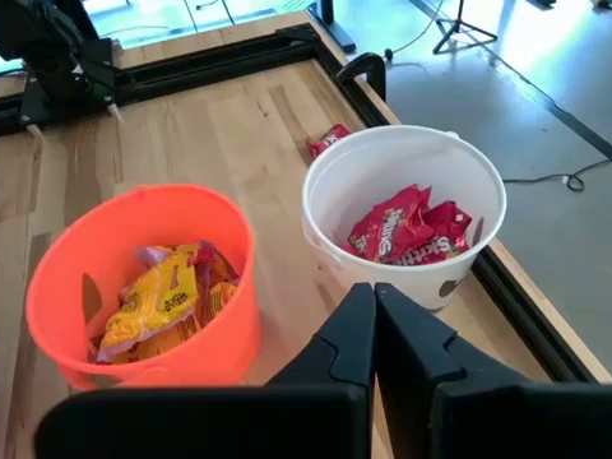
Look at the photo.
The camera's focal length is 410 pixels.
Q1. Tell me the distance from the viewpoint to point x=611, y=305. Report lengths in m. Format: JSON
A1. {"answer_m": 1.2}

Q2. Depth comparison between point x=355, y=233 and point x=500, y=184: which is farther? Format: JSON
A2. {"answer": "point x=355, y=233"}

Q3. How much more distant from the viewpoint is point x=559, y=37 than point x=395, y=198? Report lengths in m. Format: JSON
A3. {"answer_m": 1.9}

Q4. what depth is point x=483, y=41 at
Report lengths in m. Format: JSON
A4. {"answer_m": 2.3}

